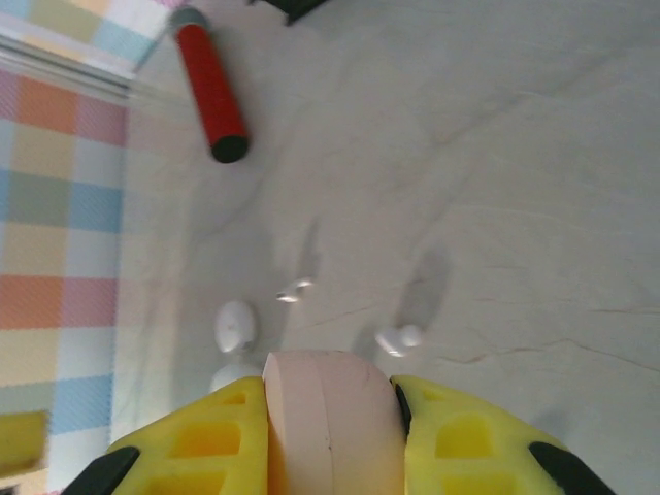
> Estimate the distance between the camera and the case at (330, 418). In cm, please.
6.9
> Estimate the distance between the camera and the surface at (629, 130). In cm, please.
17.0
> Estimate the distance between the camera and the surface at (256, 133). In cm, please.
39.9
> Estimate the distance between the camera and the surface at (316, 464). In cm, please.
6.0
